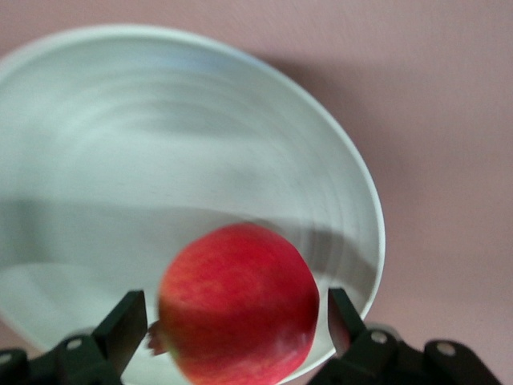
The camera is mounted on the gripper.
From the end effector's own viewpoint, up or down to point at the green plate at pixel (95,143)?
up
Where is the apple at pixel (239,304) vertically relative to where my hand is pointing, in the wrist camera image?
up by 1.9 cm
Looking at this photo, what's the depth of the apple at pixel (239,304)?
12.5 cm
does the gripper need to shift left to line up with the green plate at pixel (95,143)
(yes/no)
yes
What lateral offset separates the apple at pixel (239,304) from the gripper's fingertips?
right by 0.3 cm
